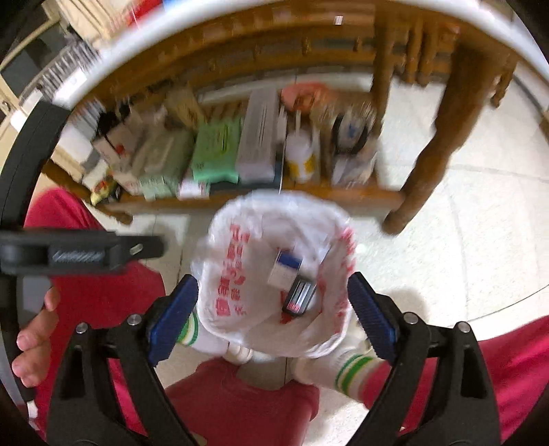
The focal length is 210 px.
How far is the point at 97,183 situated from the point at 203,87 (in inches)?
28.82

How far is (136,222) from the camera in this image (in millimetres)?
688

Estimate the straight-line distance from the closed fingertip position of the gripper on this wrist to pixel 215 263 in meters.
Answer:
0.229

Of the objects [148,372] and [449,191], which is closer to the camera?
[148,372]

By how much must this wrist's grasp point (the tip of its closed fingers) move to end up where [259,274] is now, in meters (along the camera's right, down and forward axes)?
(-0.034, 0.080, 0.315)

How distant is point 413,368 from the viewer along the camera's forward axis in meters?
0.043

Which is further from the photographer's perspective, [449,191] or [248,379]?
[449,191]

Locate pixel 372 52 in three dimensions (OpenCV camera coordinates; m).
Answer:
(0.409, -0.703, 0.605)

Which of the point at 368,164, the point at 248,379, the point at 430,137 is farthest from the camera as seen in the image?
the point at 430,137

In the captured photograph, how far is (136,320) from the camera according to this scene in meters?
0.066

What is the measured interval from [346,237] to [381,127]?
53.9cm

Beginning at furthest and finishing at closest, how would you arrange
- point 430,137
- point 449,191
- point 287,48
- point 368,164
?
point 287,48 > point 430,137 > point 449,191 > point 368,164

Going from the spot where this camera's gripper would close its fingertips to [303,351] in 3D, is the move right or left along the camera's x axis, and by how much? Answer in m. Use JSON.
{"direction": "right", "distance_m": 0.036}

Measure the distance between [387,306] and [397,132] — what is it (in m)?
0.736

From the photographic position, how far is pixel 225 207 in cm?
34.8

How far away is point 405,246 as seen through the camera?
0.461 m

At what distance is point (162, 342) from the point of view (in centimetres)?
6.5

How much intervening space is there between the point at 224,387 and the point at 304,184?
406 millimetres

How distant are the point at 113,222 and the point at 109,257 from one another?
0.912 m

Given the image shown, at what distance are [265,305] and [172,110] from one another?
48.6 centimetres

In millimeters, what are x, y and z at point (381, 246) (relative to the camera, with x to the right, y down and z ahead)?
(264, 65, 477)

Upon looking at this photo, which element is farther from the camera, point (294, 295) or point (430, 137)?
point (430, 137)

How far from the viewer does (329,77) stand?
788 mm

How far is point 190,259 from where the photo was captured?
578mm

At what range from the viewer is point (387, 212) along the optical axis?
501 mm

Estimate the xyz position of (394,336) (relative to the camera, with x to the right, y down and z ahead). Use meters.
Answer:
(0.045, 0.044, 0.062)

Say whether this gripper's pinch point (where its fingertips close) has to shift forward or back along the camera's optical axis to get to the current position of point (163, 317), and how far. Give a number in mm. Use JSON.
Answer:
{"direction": "back", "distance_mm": 58}
